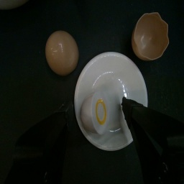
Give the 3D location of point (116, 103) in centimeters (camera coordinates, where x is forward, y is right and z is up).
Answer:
(15.5, 3.3, -1.3)

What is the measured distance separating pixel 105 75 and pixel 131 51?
5.1 centimetres

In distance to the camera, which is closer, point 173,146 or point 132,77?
point 173,146

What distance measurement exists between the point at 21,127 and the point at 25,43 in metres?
0.085

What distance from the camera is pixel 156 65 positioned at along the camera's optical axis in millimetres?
169

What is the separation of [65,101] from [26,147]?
85 millimetres

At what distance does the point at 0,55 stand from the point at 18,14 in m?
0.048

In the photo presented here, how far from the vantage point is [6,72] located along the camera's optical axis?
5.84 inches

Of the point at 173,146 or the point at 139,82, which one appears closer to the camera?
the point at 173,146

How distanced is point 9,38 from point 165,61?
0.743ft

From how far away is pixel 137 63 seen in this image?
0.546 ft

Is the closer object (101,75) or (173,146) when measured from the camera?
(173,146)

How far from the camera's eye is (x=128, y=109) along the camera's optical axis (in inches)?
5.00

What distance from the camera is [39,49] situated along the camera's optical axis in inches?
6.05

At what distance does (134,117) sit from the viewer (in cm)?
11.5

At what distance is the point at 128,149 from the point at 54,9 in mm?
183

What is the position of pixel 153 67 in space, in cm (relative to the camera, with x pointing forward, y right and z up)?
(16.9, 9.2, 2.7)

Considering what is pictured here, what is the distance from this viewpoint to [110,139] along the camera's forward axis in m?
0.151

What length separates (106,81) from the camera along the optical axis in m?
0.154

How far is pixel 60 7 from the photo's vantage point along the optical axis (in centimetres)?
15.9

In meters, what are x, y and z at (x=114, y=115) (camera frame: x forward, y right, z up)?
(0.154, 0.029, -0.025)
